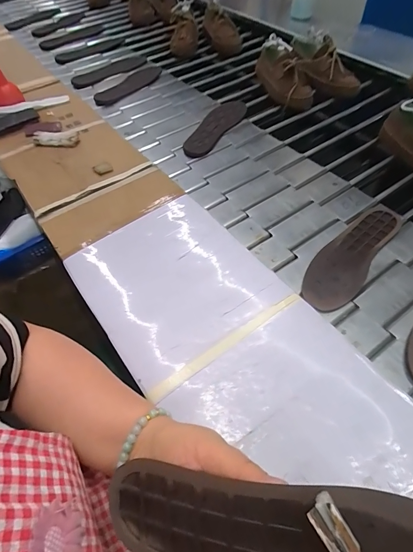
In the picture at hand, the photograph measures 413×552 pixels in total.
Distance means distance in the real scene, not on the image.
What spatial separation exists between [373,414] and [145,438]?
0.257 metres

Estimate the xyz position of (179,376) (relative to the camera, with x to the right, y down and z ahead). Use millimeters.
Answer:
(-33, 125, 402)

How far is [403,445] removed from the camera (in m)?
0.330

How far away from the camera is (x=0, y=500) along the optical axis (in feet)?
0.583

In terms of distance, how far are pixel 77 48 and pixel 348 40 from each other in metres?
0.928

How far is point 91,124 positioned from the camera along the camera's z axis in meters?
0.753

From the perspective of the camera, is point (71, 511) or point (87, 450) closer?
point (71, 511)

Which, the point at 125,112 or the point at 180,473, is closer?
the point at 180,473

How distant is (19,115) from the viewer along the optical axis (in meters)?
0.761

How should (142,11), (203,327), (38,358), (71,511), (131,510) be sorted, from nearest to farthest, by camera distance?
(71,511) → (131,510) → (38,358) → (203,327) → (142,11)

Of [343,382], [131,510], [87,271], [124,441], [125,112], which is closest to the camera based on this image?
[131,510]

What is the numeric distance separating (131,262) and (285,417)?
31.6 cm

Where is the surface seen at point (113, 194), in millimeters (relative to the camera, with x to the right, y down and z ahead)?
(-177, -154, 615)

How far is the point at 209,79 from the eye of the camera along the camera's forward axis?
963 millimetres

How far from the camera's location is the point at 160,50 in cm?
108.7

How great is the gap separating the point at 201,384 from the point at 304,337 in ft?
0.486

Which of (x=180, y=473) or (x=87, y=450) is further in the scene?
(x=87, y=450)

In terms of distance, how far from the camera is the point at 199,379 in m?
0.397

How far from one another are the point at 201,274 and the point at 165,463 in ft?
0.986

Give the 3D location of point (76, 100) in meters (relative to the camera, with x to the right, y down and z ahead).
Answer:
(-0.332, -0.447, 0.823)

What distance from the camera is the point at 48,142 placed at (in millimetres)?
705

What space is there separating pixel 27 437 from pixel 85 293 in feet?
0.960

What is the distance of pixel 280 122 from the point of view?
0.814m
